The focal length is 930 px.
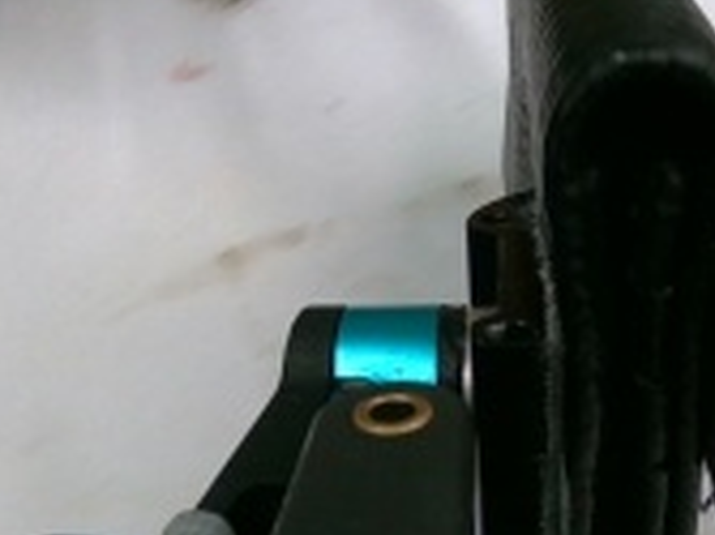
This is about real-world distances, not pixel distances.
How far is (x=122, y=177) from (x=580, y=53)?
0.224m

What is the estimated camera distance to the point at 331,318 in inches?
3.76

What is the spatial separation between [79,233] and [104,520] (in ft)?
0.309

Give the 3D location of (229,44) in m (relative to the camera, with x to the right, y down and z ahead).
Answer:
(-0.041, -0.075, 0.335)

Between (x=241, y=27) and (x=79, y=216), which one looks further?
(x=241, y=27)

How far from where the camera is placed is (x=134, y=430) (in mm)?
222

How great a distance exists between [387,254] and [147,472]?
0.082m

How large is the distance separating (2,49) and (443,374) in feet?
0.986

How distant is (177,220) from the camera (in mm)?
273

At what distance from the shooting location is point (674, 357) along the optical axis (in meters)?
0.086

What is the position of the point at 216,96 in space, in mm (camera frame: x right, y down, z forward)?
(-43, -54, 314)

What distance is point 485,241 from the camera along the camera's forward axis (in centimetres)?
10.6

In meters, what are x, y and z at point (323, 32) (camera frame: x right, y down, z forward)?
(-0.010, -0.081, 0.335)

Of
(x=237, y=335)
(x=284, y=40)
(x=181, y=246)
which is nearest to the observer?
(x=237, y=335)

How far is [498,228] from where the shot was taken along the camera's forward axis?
4.11 inches

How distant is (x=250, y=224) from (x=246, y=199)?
0.011m

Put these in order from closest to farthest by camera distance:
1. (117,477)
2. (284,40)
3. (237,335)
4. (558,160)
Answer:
(558,160), (117,477), (237,335), (284,40)

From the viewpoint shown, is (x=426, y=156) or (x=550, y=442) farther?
(x=426, y=156)

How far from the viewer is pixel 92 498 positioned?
0.211 meters

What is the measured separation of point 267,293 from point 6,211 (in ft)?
0.278

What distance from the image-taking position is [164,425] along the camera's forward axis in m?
0.222

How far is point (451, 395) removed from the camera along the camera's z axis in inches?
3.05

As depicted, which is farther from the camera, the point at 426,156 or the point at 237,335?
the point at 426,156
